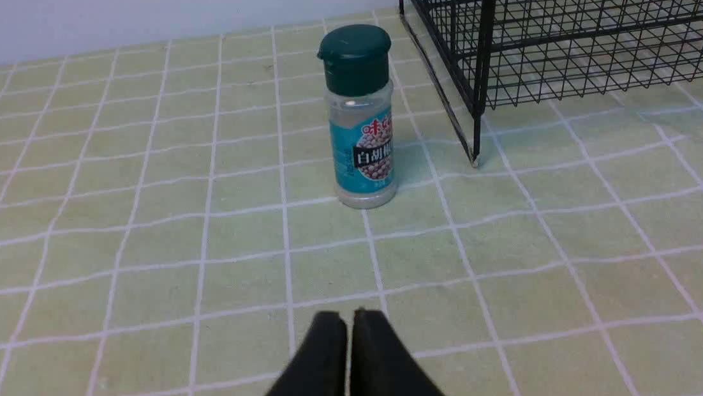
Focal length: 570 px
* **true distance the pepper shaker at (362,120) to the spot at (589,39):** 26.9 cm
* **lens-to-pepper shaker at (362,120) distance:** 30.6 cm
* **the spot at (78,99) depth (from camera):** 47.4 cm
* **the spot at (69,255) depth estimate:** 33.5 cm
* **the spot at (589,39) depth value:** 47.8 cm
